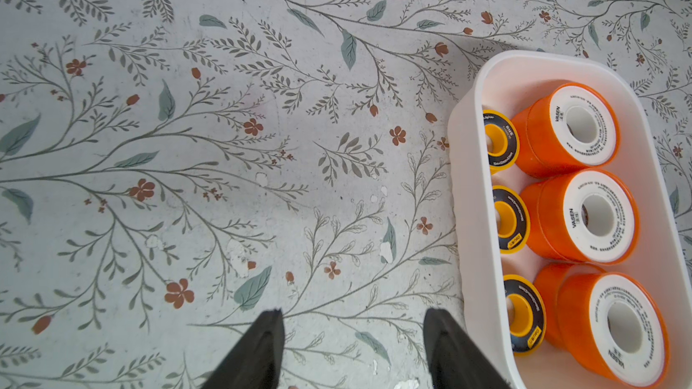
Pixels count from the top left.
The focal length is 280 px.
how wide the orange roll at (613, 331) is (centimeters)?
~7.6 centimeters
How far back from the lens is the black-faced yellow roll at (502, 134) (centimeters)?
~26.0 centimeters
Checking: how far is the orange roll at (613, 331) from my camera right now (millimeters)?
~220 millimeters
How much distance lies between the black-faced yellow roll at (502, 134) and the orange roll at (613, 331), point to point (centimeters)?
~16.8 centimeters
